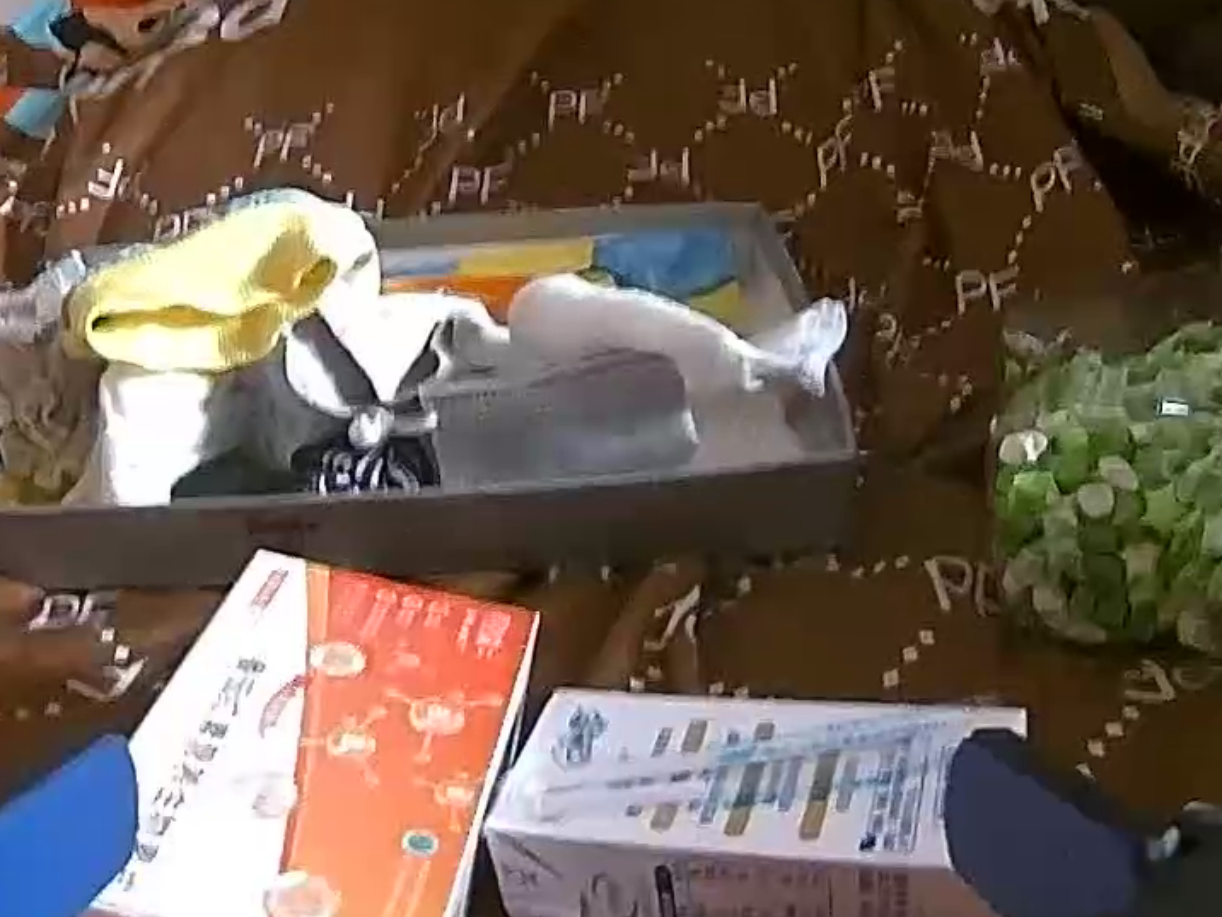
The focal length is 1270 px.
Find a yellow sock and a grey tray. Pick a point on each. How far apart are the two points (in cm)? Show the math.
Yellow sock: pixel (203, 296), depth ~ 41.7 cm
Grey tray: pixel (391, 528), depth ~ 40.8 cm
Offset in the image plane ~ 10.1 cm
Depth offset = 41.7 - 40.8 = 0.9 cm
Distance = sqrt(offset in the image plane**2 + depth offset**2) = sqrt(10.1**2 + 0.9**2) = 10.1 cm
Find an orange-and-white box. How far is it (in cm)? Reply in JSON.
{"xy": [340, 784], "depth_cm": 25.8}
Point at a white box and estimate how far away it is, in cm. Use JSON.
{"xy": [733, 818], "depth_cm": 25.5}
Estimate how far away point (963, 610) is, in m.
0.346
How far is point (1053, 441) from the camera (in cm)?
33.8
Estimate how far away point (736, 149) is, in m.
0.668
